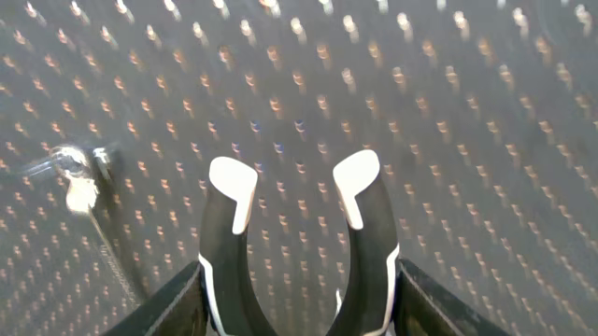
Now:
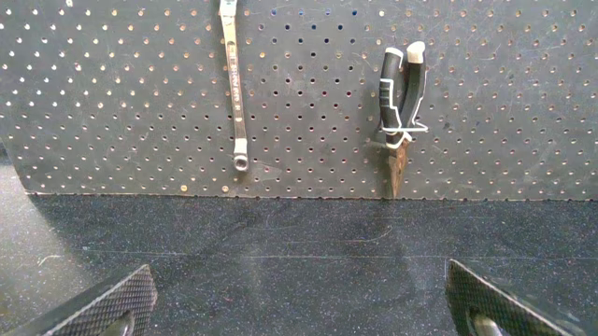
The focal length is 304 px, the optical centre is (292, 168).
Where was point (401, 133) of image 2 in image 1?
out of view
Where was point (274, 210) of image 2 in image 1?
out of view
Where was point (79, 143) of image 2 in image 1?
out of view
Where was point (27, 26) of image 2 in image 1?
out of view
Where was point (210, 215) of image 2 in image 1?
out of view
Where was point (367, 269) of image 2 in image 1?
out of view
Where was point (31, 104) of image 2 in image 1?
out of view
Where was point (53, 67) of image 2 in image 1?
out of view
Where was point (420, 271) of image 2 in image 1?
out of view
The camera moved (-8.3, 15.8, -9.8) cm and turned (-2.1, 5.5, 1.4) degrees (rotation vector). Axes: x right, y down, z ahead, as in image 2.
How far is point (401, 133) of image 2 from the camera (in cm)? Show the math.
In image 1: out of view, so can't triangulate
Depth by eye ≈ 30.9 cm
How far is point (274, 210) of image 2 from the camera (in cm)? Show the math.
In image 1: out of view, so can't triangulate
Depth by eye ≈ 36.3 cm
